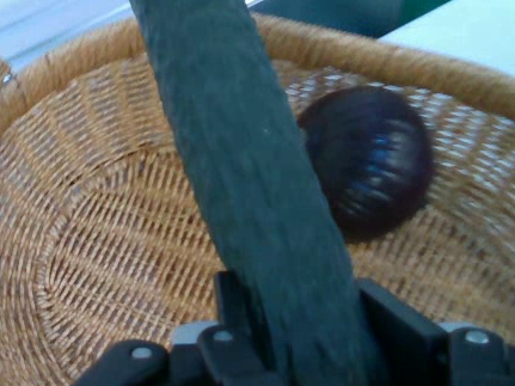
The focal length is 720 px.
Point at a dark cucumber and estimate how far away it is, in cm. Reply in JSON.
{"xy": [239, 140], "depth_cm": 17.3}
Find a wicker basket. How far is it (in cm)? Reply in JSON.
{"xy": [24, 224], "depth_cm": 42.4}
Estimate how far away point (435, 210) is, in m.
0.40
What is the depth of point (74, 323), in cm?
39.9
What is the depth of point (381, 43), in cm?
38.9
